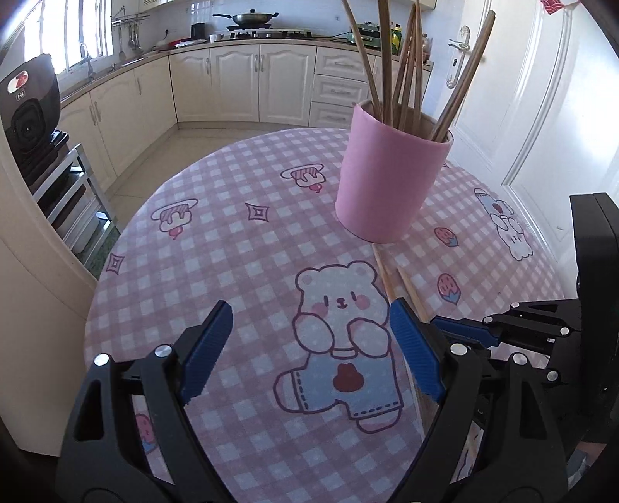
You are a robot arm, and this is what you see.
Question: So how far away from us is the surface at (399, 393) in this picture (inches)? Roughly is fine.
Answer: Close to 5 inches.

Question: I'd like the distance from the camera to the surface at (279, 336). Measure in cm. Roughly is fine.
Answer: It's about 15 centimeters away.

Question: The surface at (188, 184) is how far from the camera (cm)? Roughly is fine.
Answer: Its depth is about 24 centimeters.

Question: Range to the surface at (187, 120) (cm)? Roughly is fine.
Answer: 173 centimeters from the camera.

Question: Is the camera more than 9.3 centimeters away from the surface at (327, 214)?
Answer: yep

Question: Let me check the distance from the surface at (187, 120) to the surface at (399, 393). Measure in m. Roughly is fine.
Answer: Close to 2.29 meters.

